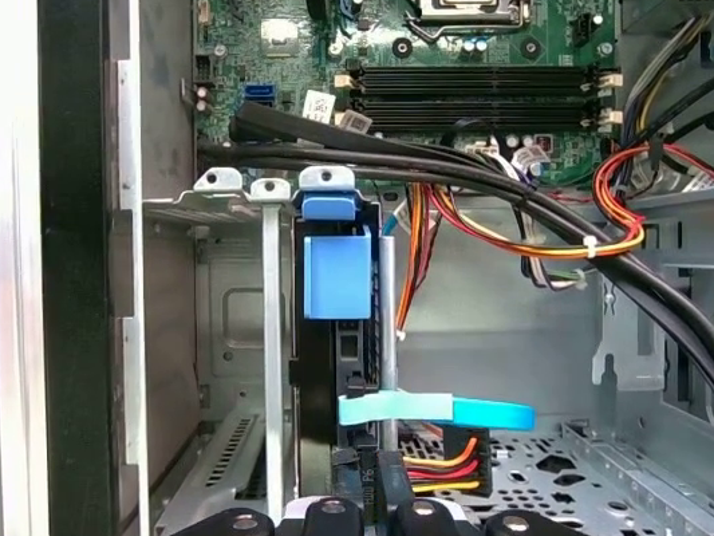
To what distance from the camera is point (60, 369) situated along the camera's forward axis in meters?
0.148

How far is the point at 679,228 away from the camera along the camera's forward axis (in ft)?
0.857

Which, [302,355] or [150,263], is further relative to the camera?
[150,263]

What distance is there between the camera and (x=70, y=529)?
0.149 m

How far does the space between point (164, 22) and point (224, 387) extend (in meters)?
0.204

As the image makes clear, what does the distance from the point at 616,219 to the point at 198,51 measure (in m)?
0.244

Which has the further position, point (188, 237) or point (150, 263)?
point (188, 237)

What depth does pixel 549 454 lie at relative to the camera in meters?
0.297

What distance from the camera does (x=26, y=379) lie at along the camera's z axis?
0.319m

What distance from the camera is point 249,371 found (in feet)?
1.051

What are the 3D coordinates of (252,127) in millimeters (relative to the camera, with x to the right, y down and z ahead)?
(-49, -66, 247)

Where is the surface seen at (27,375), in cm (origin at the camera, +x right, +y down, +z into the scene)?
(-20.4, 6.7, 31.9)

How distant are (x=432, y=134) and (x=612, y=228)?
11.3 centimetres

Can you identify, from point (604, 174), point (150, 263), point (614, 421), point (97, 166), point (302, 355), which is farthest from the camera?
point (614, 421)

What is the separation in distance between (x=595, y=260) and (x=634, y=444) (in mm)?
131

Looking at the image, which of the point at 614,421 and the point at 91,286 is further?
the point at 614,421

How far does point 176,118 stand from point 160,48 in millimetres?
37

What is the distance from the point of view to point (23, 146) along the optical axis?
0.314m

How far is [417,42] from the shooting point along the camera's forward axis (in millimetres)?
307

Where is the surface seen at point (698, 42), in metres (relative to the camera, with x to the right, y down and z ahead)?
(0.205, -0.136, 0.321)

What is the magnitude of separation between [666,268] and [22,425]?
38.1 centimetres

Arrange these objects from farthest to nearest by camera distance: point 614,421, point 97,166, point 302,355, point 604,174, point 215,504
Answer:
point 614,421 → point 604,174 → point 215,504 → point 302,355 → point 97,166

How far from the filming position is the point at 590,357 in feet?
1.093
